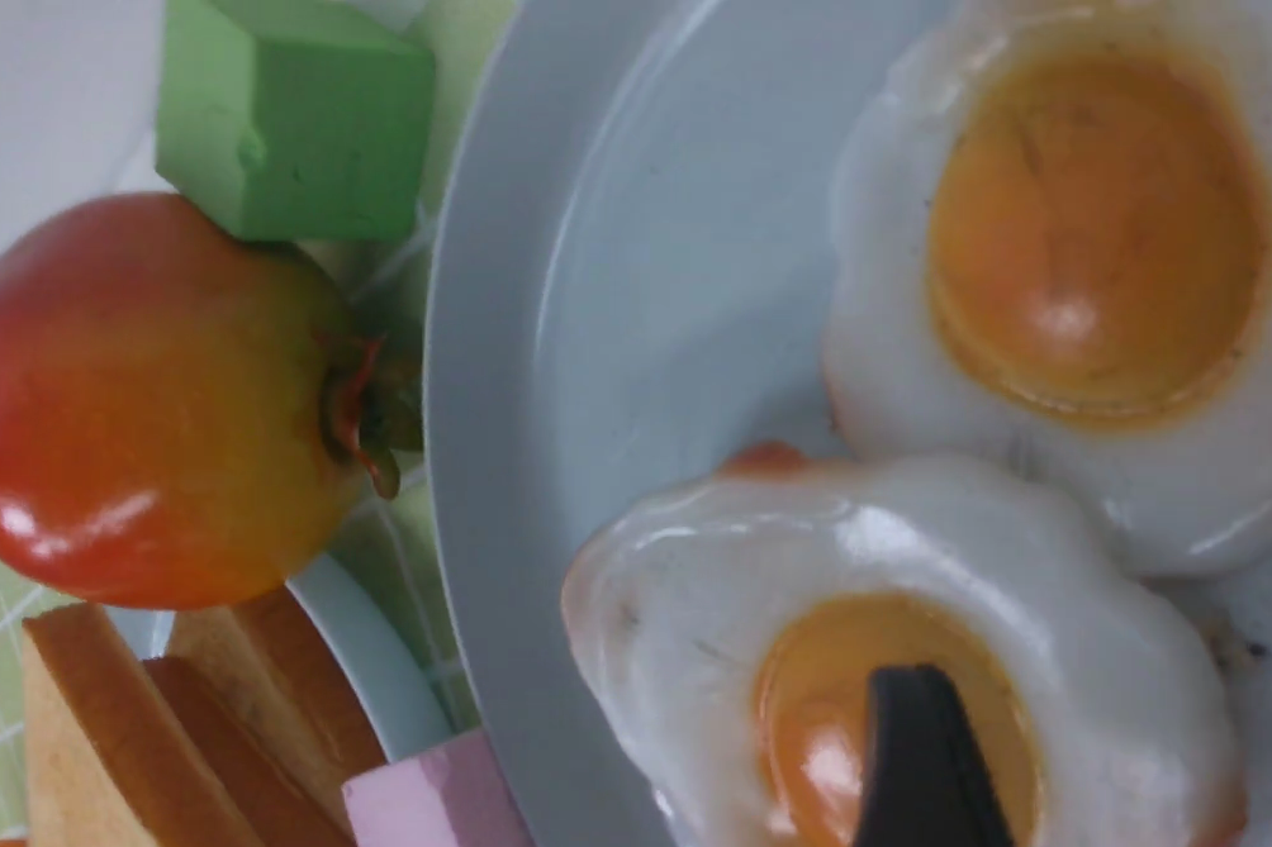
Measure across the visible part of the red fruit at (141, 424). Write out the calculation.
True size ~ 7.3 cm
Edges: (130, 196), (150, 607)
Size in the image = sqrt((150 - 130)**2 + (607 - 196)**2) = 411 px
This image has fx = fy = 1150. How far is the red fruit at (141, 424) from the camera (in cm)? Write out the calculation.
Depth = focal length * true size / size in the image = 1150 * 7.3 / 411 = 20.4 cm
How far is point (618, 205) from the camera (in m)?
0.18
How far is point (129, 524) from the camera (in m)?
0.19
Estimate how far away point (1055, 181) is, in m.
0.12
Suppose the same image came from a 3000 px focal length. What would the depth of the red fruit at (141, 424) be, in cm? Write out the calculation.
Depth = focal length * true size / size in the image = 3000 * 7.3 / 411 = 53.3 cm
